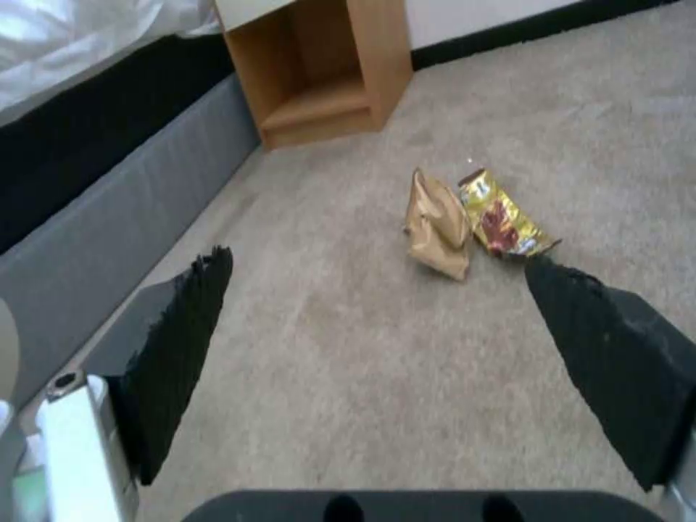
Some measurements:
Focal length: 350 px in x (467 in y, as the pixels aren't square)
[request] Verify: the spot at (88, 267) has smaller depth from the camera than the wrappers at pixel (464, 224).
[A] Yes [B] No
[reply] [B] No
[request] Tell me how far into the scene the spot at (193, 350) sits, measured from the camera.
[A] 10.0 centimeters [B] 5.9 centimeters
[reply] [A] 10.0 centimeters
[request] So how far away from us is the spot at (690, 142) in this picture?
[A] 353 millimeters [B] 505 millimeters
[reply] [B] 505 millimeters
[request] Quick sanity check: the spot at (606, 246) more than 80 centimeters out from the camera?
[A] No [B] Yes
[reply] [A] No
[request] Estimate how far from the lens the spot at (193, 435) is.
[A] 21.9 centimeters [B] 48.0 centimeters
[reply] [B] 48.0 centimeters
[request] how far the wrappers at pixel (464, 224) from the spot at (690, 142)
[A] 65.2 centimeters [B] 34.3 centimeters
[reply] [B] 34.3 centimeters
